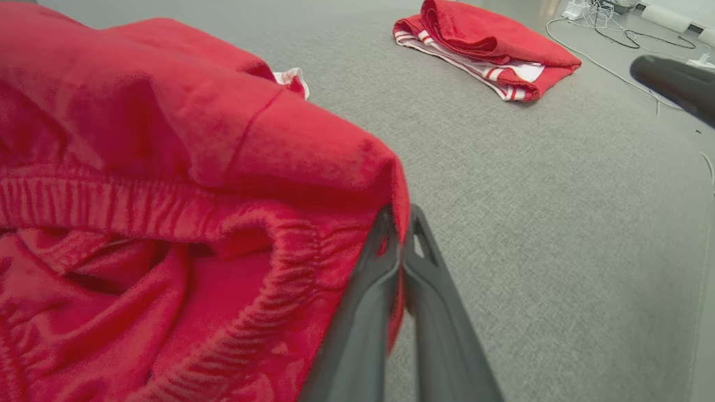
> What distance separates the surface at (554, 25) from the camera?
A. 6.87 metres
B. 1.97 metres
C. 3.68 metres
B. 1.97 metres
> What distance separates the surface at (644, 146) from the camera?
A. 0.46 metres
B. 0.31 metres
B. 0.31 metres
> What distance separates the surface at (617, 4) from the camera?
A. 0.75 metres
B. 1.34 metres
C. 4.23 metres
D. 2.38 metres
D. 2.38 metres
